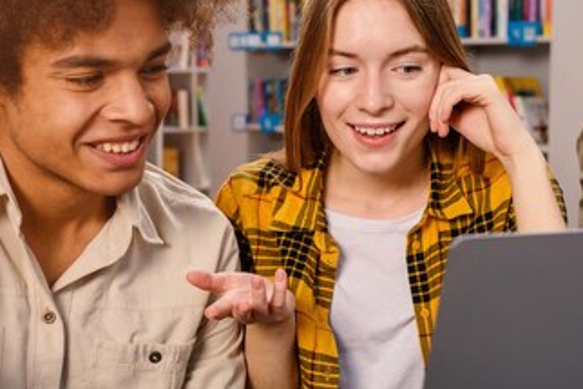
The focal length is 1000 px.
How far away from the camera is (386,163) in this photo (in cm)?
157

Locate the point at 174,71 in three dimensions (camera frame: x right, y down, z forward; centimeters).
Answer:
(-73, -77, 629)

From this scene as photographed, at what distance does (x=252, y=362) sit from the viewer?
128cm

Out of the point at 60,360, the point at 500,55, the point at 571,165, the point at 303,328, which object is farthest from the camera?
the point at 500,55

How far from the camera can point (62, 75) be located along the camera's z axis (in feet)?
3.67

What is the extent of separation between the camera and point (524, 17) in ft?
12.7

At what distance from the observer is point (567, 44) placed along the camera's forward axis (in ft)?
11.8

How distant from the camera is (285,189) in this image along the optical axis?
164 cm

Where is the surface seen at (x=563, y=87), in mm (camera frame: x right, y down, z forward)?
(979, -384, 3600)

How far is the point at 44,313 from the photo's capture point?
1.16 meters

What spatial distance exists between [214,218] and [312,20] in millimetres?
434

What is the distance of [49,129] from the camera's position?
1.12m

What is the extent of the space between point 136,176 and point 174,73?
524cm

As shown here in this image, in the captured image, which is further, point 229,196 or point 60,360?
point 229,196

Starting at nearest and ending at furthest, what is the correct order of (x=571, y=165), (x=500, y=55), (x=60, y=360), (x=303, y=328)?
(x=60, y=360) → (x=303, y=328) → (x=571, y=165) → (x=500, y=55)

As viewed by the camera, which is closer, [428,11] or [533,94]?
[428,11]

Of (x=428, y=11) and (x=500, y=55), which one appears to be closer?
(x=428, y=11)

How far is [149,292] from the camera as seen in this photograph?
48.5 inches

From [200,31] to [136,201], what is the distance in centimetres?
26

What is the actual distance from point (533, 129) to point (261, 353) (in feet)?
8.92

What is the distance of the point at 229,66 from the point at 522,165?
345 centimetres

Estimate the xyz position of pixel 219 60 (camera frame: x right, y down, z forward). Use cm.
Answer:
(-36, -67, 501)

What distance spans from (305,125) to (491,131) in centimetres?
31
